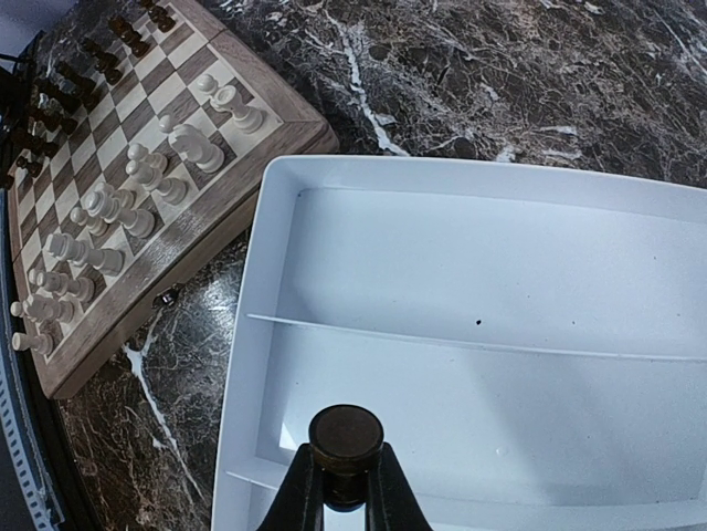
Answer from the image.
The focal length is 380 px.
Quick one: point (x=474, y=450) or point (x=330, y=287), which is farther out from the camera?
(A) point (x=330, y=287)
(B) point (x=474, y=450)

(A)

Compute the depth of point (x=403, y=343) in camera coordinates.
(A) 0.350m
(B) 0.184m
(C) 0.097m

(B)

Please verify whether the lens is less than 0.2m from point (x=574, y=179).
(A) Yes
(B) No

(A)

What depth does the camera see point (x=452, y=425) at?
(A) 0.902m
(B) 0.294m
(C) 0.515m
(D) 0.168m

(D)

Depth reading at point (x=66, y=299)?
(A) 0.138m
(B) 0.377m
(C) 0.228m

(C)

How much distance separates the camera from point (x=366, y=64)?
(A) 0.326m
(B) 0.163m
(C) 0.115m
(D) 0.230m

(D)

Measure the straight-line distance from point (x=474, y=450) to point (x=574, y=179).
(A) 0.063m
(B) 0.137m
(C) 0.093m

(B)

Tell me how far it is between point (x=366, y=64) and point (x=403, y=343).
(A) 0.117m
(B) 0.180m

(B)

